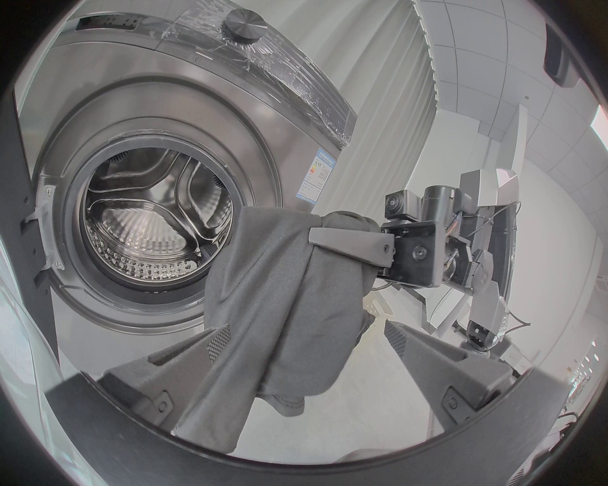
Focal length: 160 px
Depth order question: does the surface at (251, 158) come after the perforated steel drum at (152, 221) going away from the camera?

No.

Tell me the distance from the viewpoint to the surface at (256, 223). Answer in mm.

110 millimetres from the camera.

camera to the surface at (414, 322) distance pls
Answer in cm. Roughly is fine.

Estimated at 143 centimetres.

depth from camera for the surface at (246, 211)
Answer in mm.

Around 108 millimetres.

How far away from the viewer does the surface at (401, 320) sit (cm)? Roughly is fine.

135 centimetres from the camera.

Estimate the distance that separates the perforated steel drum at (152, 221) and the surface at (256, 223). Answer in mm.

I'd say 515 millimetres.

